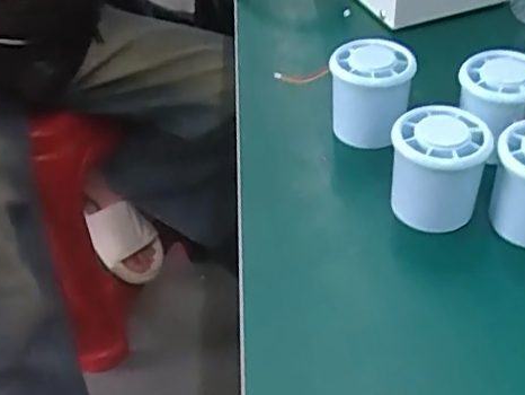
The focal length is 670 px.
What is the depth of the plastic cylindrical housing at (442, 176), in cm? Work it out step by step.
Edge pixels: (441, 105), (441, 233)
True size: about 7.8 cm
Size in pixels = 233 - 105 = 128 px
Depth = focal length * true size / size in pixels = 670 * 7.8 / 128 = 40.8 cm
